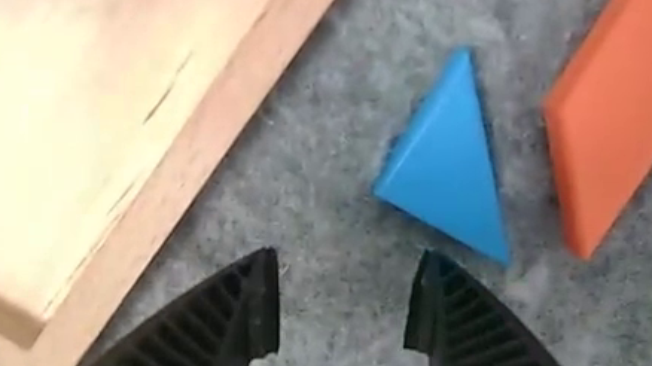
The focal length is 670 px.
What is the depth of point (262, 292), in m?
0.115
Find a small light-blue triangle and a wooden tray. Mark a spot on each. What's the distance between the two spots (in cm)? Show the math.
Small light-blue triangle: at (438, 177), depth ≈ 13.8 cm
Wooden tray: at (34, 128), depth ≈ 13.6 cm
Offset in the image plane ≈ 8.3 cm
Depth offset = 13.8 − 13.6 = 0.2 cm
Total distance = √(offset in the image plane² + depth offset²) = √(8.3² + 0.2²) = 8.3 cm
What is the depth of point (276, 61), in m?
0.129
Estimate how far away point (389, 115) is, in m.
0.142
